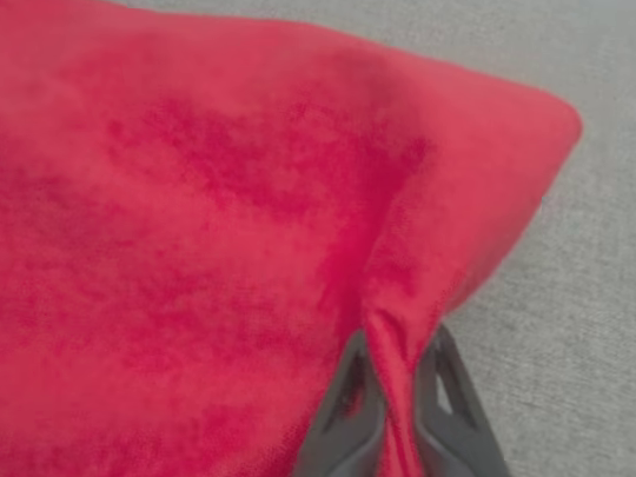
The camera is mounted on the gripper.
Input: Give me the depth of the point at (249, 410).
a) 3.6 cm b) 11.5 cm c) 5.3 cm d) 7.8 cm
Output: b
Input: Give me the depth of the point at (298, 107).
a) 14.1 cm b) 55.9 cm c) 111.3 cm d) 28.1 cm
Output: a
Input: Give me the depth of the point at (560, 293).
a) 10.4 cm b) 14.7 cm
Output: b
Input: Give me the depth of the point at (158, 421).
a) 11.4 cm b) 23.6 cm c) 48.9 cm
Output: a
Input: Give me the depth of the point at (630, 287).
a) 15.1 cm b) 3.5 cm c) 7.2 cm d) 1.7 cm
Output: a
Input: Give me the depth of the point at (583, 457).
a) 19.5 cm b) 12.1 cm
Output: b
